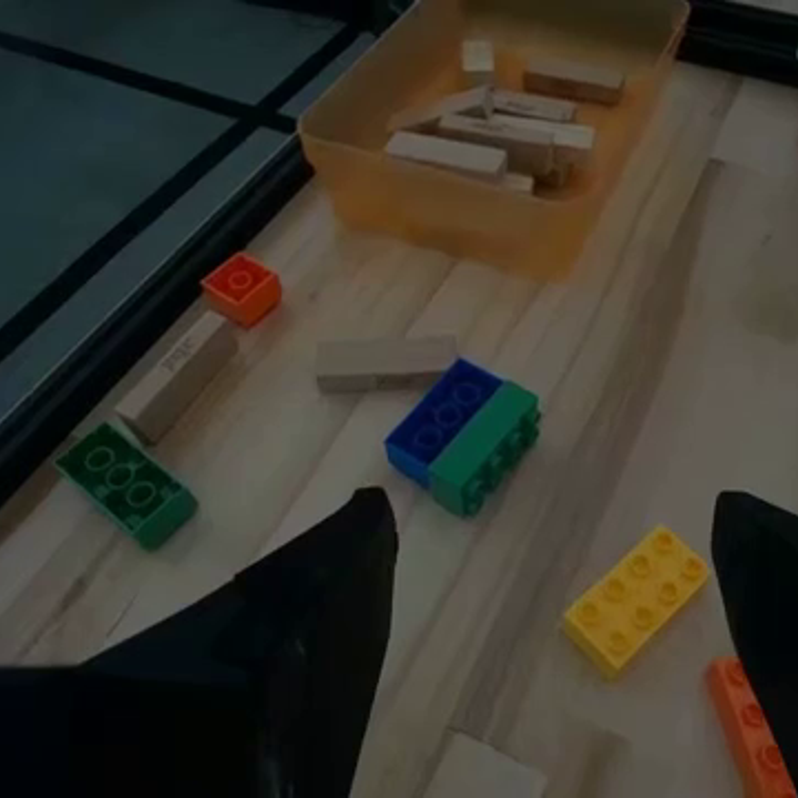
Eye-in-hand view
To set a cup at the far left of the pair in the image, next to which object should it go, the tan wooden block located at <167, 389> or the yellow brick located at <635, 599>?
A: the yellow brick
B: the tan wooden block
B: the tan wooden block
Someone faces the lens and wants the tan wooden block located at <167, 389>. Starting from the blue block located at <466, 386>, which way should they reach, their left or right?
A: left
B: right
B: right
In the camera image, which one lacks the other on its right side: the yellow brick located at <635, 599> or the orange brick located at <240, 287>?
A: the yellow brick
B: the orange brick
A: the yellow brick
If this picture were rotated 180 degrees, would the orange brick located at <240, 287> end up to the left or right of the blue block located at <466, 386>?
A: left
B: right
B: right
